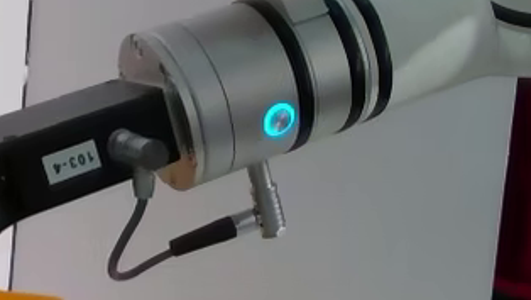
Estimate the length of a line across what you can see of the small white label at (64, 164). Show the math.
Actual size ≈ 1.9 cm
Edges: (46, 171), (97, 153)
Size in the image = sqrt((97 - 46)^2 + (171 - 153)^2) = 54 px
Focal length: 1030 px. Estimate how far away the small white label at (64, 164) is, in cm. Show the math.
Distance from the camera = focal length * actual size / size in the image = 1030 * 1.9 / 54 = 36.2 cm
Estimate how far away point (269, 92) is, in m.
0.398
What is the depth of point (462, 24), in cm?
43.5
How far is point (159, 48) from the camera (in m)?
0.388
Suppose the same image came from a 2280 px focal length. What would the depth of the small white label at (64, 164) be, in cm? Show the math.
Distance from the camera = focal length * actual size / size in the image = 2280 * 1.9 / 54 = 80.2 cm
